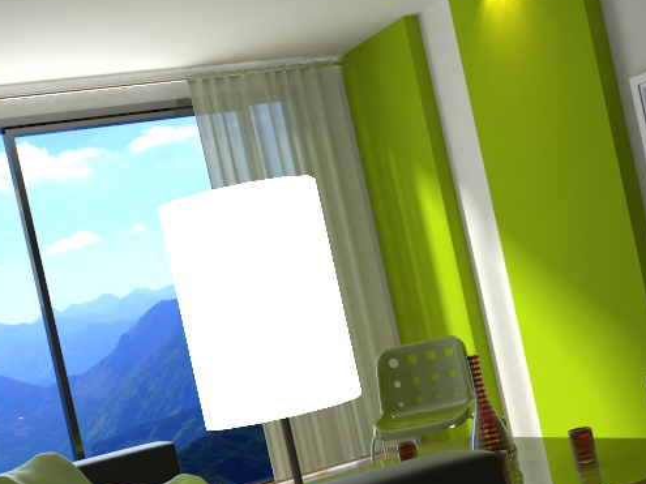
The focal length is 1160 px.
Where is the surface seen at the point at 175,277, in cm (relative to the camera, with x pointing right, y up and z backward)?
(-25, -6, -202)

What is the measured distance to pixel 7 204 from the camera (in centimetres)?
1294

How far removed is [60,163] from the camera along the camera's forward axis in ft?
43.1

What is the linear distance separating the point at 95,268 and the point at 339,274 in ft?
20.4

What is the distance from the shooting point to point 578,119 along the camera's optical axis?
18.9 ft

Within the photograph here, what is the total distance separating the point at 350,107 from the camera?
783 centimetres

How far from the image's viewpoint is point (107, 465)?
14.7 ft

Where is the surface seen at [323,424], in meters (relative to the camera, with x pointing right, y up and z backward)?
(0.00, -1.16, -7.27)

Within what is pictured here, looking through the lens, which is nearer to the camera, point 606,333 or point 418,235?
point 606,333

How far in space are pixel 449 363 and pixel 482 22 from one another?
1.98 meters

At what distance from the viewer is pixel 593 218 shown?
5794 mm

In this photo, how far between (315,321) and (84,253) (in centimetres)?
1145

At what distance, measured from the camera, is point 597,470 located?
349cm

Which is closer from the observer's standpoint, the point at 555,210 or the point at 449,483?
the point at 449,483

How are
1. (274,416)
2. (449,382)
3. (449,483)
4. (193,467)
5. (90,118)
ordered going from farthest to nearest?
1. (193,467)
2. (90,118)
3. (449,382)
4. (449,483)
5. (274,416)

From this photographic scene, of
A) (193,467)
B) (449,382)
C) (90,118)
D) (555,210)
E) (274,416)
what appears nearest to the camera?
(274,416)

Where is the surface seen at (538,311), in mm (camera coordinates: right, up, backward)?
(1188, -381, -6323)

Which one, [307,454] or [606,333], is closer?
[606,333]

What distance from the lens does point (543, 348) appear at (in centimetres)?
634

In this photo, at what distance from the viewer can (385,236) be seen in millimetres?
7696

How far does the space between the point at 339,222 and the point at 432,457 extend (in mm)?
5004

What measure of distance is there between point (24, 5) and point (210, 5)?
1006 mm

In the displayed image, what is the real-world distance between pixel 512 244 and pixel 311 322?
4.62 m
